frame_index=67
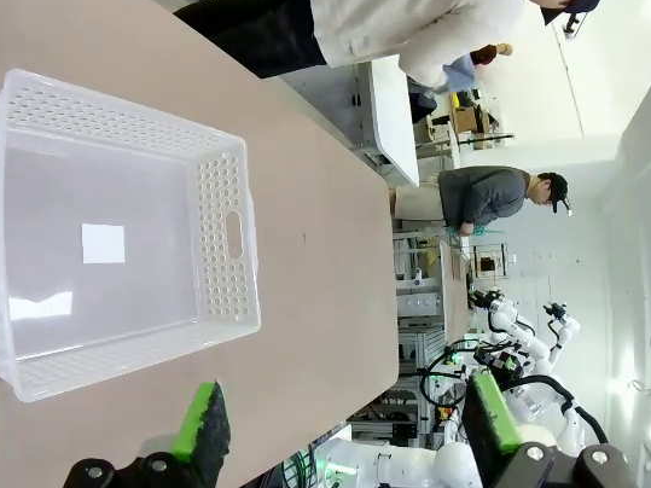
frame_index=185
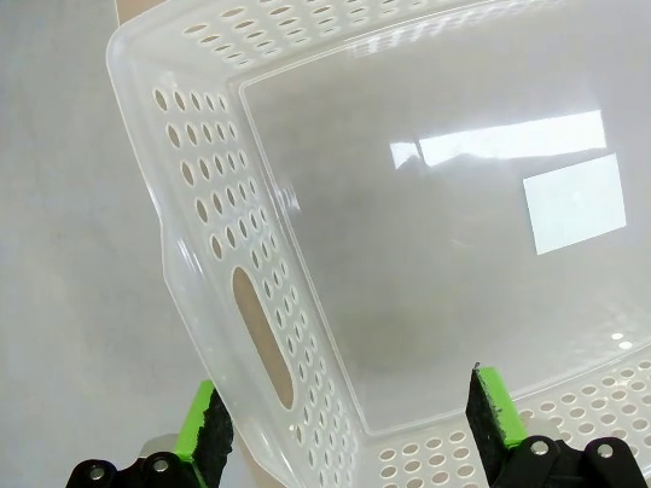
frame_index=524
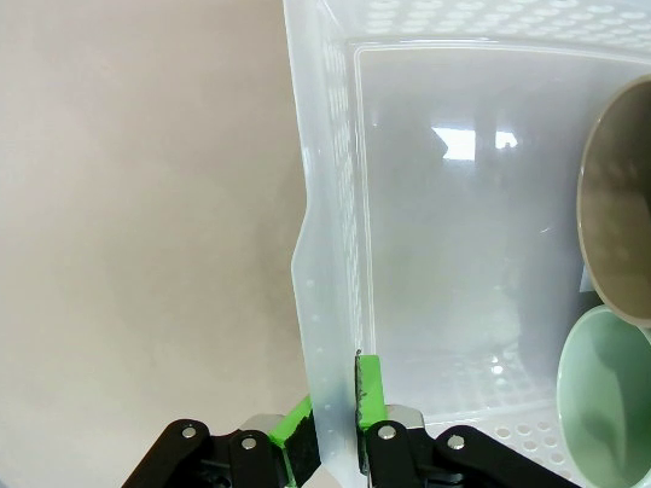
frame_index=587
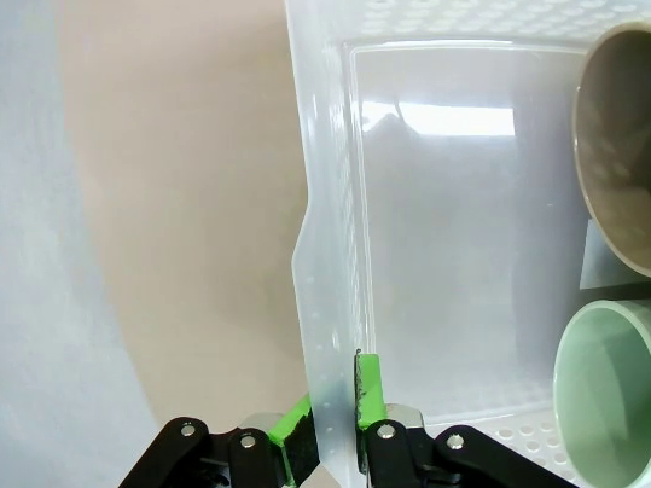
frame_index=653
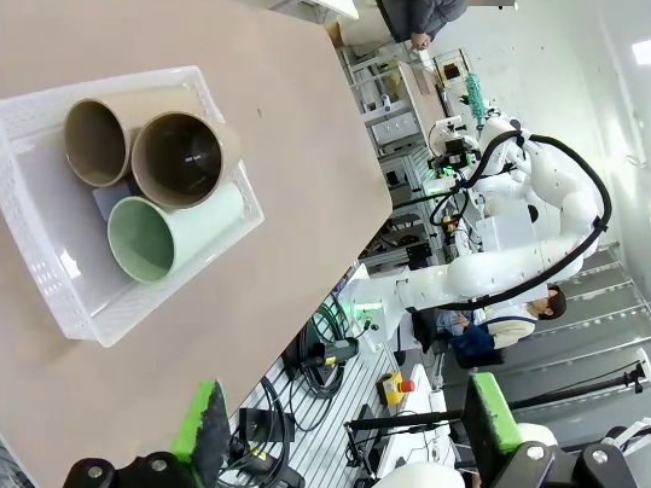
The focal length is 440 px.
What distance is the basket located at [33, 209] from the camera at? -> 0.29 m
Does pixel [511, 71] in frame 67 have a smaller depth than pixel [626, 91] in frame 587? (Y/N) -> N
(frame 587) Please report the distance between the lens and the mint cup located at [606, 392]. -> 0.17 m
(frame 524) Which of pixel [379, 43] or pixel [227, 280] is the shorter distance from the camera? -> Pixel [379, 43]
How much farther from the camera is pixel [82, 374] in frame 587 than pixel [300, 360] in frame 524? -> 0.21 m
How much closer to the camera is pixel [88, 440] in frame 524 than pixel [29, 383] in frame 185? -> 1.01 m
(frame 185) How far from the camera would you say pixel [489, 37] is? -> 0.16 m
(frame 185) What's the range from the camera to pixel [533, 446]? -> 0.09 m
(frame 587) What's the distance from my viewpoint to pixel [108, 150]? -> 0.21 m
